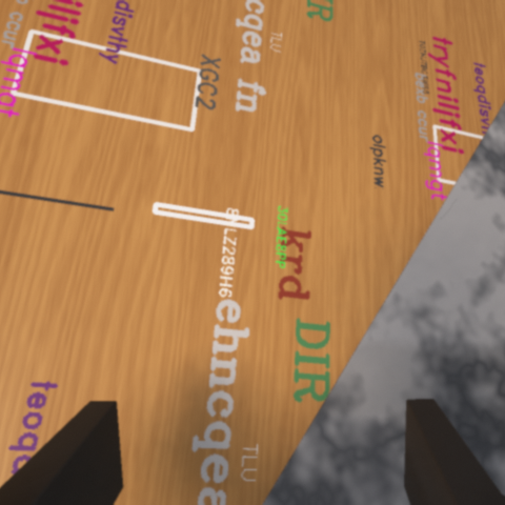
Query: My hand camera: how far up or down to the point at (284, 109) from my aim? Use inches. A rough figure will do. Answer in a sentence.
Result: Move 4 inches up.
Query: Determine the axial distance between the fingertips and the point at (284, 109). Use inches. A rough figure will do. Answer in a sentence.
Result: That'd be 5 inches.
